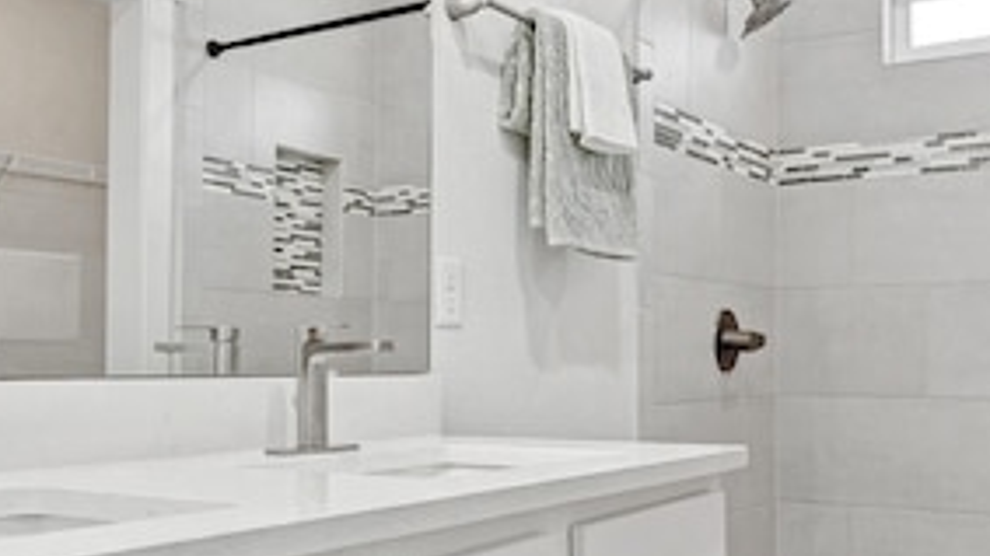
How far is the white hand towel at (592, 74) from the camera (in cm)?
227.5
